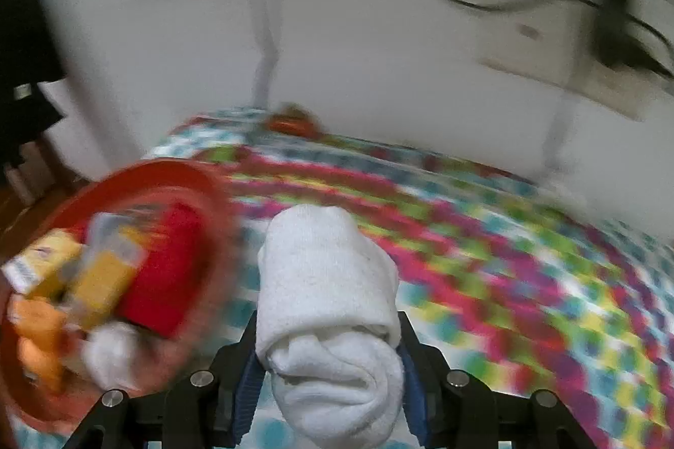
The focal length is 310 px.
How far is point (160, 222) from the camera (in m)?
0.223
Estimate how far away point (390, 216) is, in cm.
26.8
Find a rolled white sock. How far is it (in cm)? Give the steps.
Position in the image: (329, 296)
Edge pixels: (256, 333), (400, 325)
Size in pixels = sqrt((400 - 256)^2 + (333 - 325)^2) = 144 px
True size: about 4.5 cm
Distance from the camera = focal length * true size / size in pixels = 310 * 4.5 / 144 = 9.7 cm
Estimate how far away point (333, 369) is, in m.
0.083
